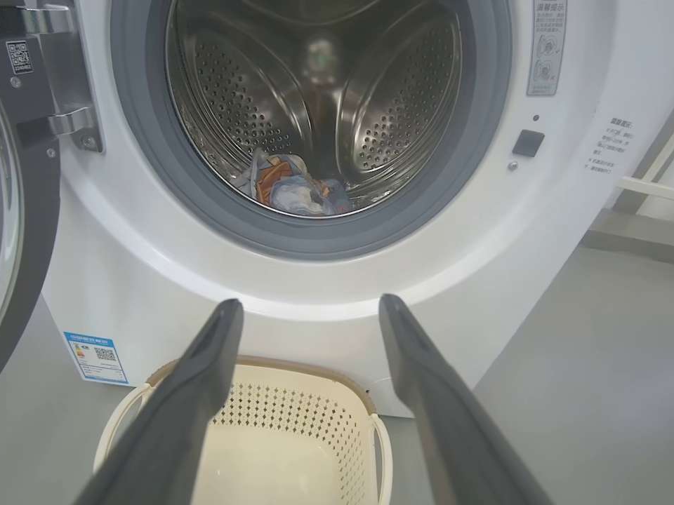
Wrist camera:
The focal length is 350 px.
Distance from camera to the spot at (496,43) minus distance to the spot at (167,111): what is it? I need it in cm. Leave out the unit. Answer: -4.0
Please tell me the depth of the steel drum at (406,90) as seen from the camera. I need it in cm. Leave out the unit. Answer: 53.7
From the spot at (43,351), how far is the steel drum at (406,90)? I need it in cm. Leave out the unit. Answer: 71.4
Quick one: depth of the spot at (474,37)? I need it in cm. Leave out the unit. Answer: 25.7
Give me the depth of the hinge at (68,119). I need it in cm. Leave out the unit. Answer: 24.9
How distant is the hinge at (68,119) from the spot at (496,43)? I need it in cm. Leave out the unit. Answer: 33.2
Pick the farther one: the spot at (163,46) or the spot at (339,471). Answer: spot at (339,471)
